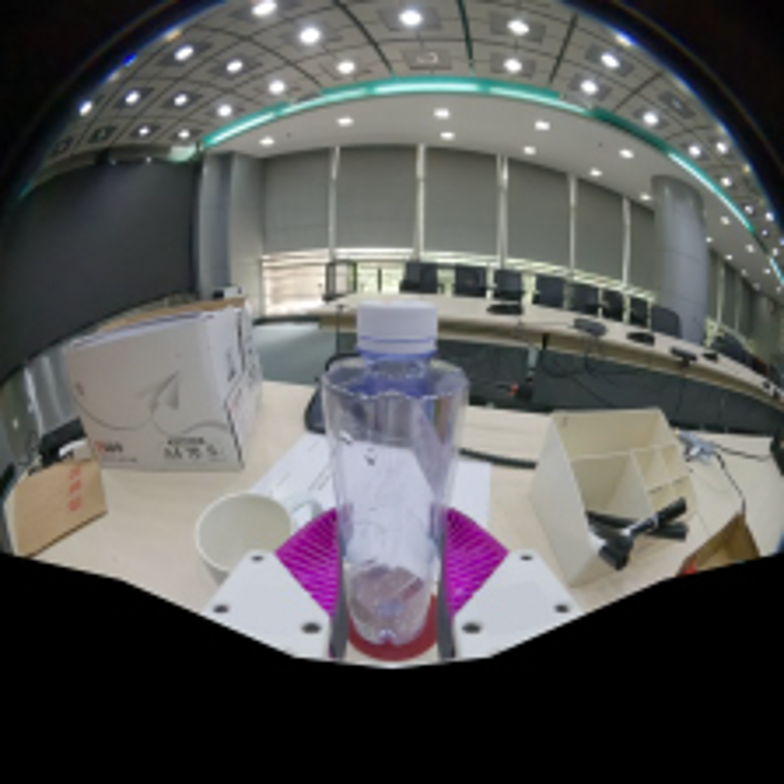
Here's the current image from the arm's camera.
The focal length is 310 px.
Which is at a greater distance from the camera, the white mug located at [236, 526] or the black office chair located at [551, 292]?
The black office chair.
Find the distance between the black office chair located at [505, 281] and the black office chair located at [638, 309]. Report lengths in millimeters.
2765 mm.
